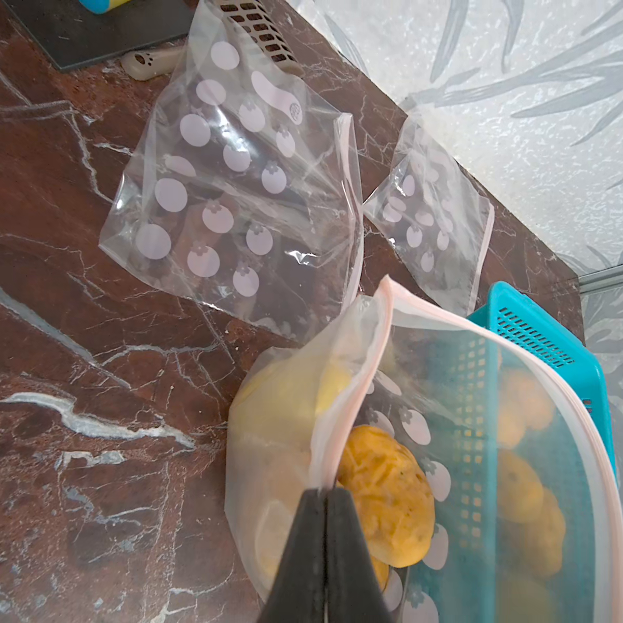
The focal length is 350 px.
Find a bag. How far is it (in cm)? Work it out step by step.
Location: (233, 224)
Edge pixels: (146, 128), (362, 224)
Size in the image = √((362 − 146)² + (224 − 128)²) = 236 px
Actual size ≈ 21.7 cm
Depth = focal length × actual size / size in the image = 350 × 21.7 / 236 = 32.2 cm
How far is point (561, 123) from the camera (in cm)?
52.6
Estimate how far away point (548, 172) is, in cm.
60.3
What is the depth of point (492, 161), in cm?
60.1
